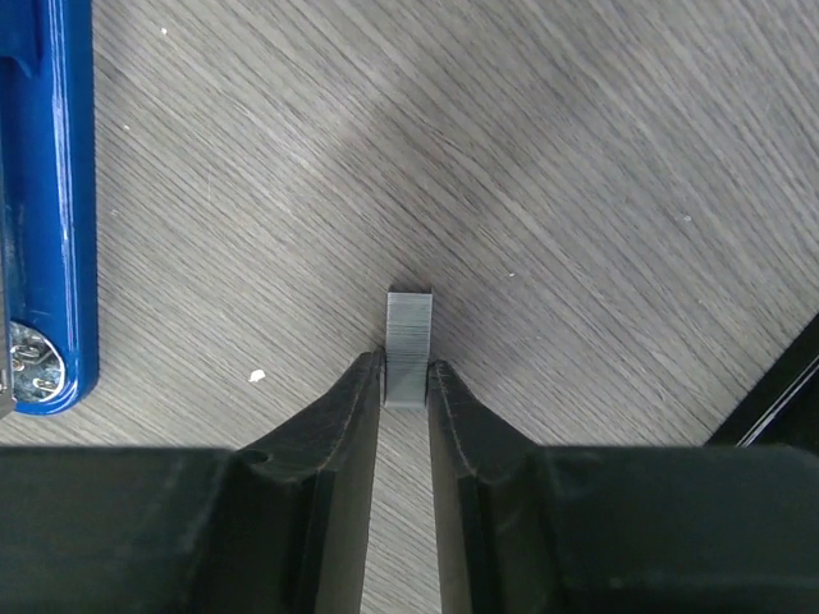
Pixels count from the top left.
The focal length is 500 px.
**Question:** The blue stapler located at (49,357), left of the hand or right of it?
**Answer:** left

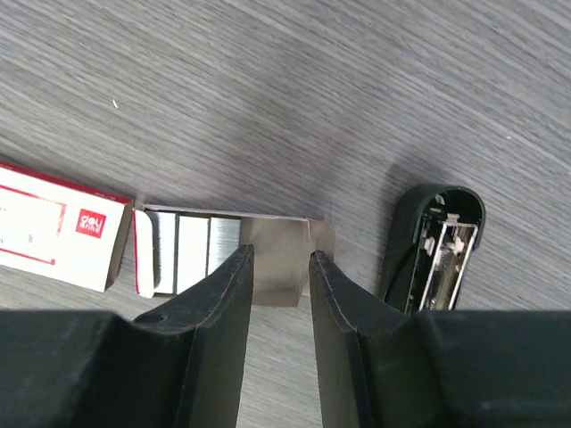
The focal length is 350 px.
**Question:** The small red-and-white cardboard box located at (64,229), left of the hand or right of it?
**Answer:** left

